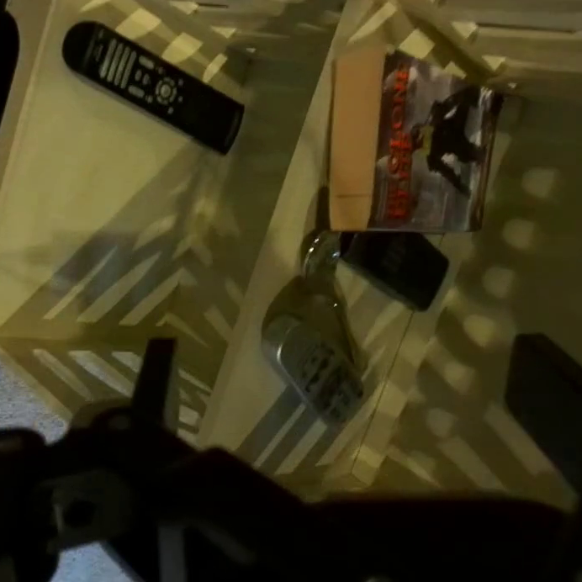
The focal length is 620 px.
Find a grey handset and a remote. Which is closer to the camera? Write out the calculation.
Grey handset: pixel (314, 367), depth ≈ 43.7 cm
Remote: pixel (150, 87), depth ≈ 62.2 cm
Compare the depths: 43.7 < 62.2
Answer: grey handset
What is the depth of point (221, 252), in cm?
72.4
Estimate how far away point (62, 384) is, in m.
0.55
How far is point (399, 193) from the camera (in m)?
0.39
